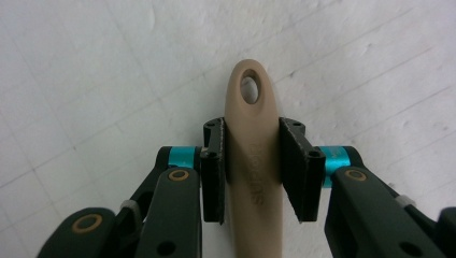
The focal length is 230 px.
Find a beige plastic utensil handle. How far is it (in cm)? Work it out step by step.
Pixel: (253, 161)
Endpoints: (229, 160), (277, 157)
Size in pixels = √((277 - 229)² + (160 - 157)²) = 48 px
Actual size ≈ 1.7 cm
Depth = focal length × actual size / size in pixels = 230 × 1.7 / 48 = 8.1 cm
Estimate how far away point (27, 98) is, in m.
0.113
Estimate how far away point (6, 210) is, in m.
0.117
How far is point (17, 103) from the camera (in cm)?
11.4
